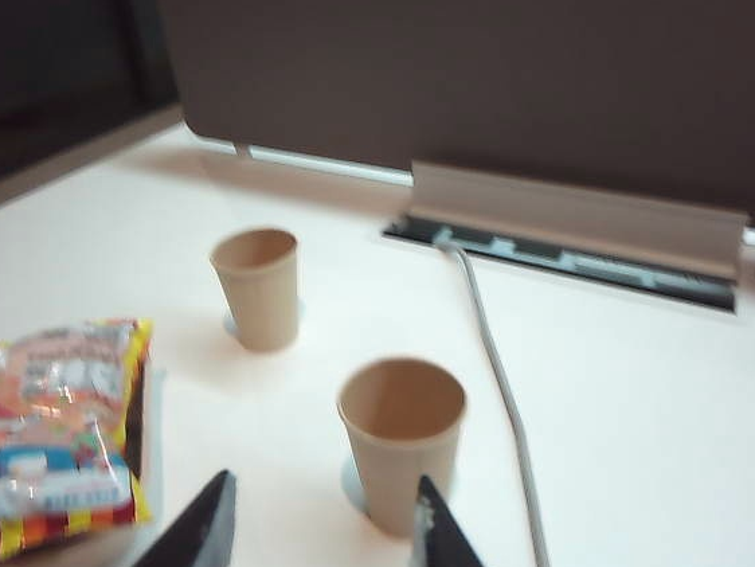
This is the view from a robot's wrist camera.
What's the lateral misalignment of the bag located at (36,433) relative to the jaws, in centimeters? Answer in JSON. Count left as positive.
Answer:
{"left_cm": 18.5}
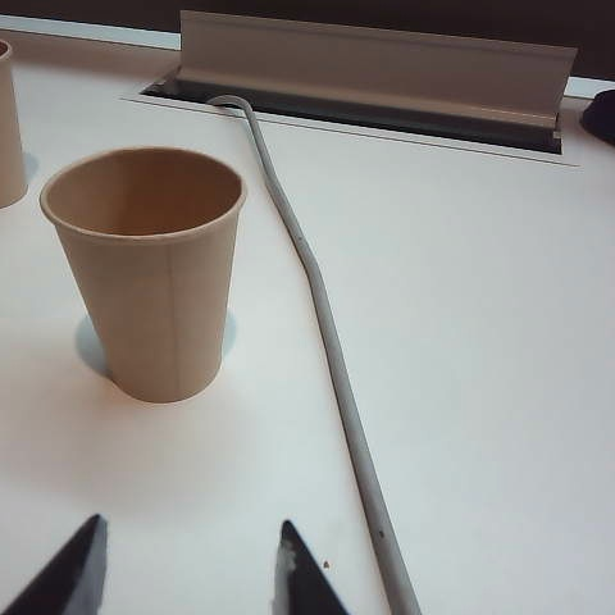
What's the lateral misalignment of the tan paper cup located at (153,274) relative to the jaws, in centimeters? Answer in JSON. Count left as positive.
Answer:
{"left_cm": 2.6}
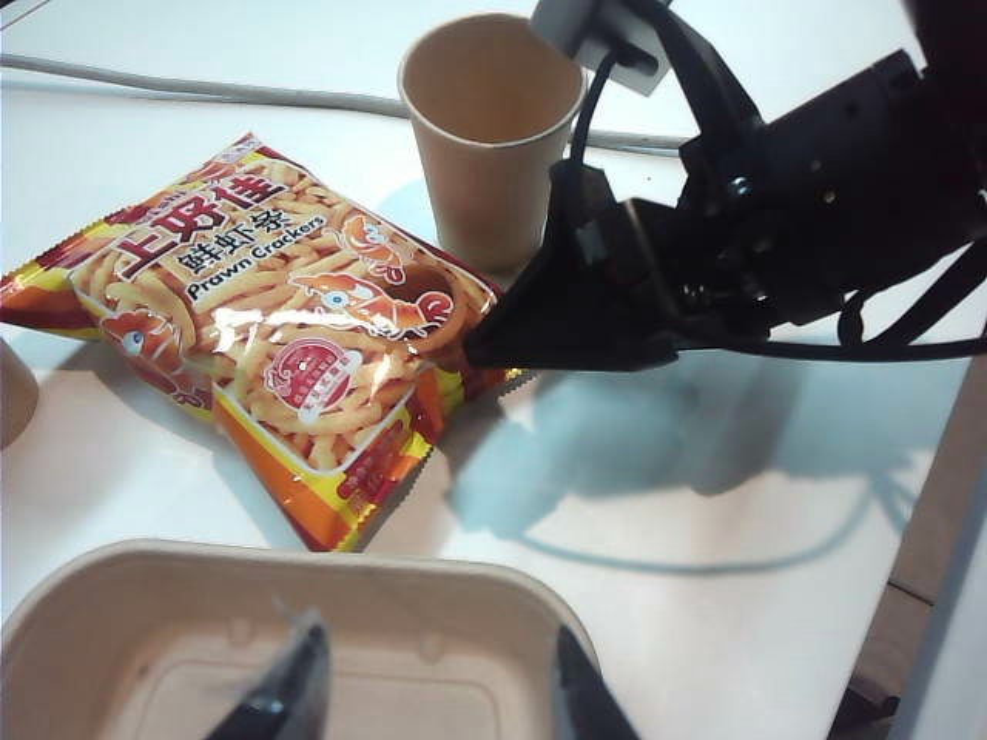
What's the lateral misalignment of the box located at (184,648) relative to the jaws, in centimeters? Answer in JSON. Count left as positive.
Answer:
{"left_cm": 11.0}
